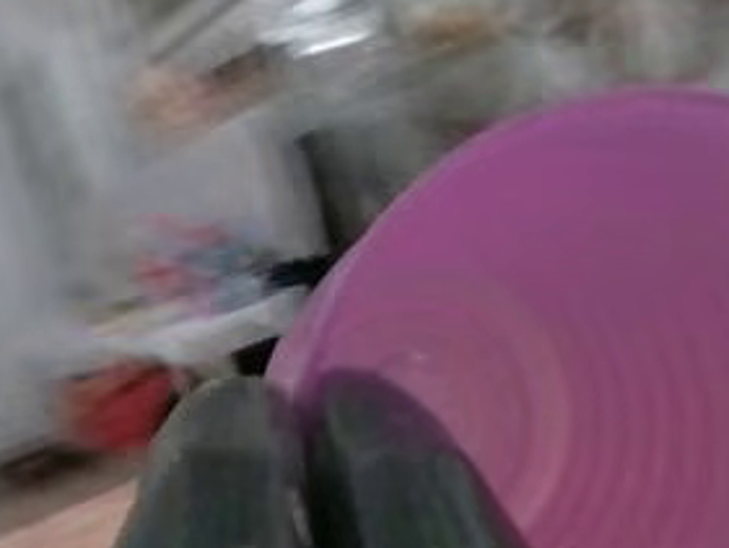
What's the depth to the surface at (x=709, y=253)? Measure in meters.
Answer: The surface at (x=709, y=253) sits about 0.137m away.
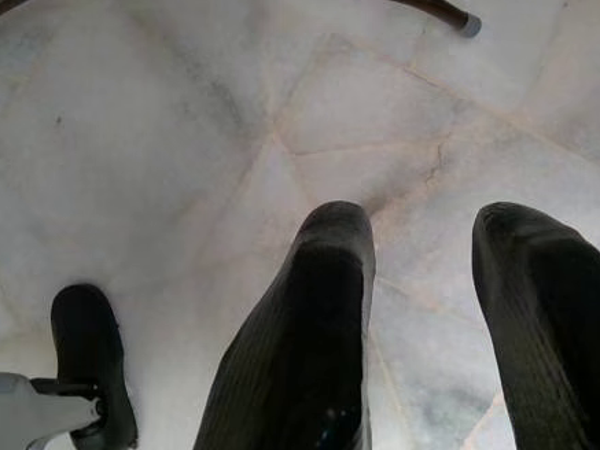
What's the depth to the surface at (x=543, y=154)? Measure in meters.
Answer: The surface at (x=543, y=154) sits about 0.644m away.
